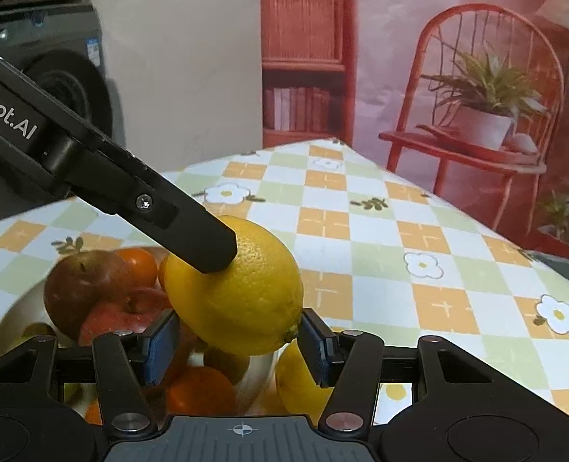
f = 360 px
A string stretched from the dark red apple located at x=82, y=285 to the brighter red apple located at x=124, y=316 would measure 52 mm.
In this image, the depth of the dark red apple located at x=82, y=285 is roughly 191 mm.
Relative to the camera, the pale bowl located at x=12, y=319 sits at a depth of 201 mm.
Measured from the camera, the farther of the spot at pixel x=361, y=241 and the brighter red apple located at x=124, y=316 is the spot at pixel x=361, y=241.
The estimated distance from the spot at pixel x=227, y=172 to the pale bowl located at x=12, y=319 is 330 mm.
